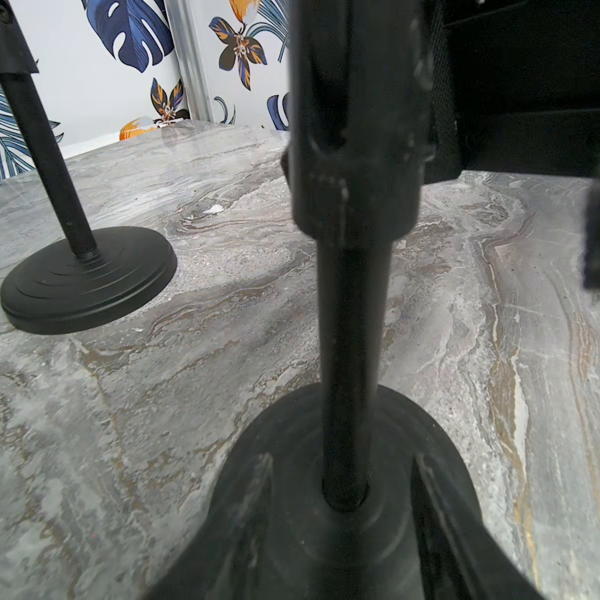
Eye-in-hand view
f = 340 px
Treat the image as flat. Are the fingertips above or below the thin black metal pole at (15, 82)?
Below
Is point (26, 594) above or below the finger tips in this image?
Below
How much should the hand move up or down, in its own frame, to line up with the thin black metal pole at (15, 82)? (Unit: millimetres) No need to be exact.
98 up
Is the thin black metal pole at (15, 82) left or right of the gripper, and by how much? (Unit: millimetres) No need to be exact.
191 left
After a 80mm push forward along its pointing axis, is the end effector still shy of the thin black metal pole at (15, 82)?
Yes
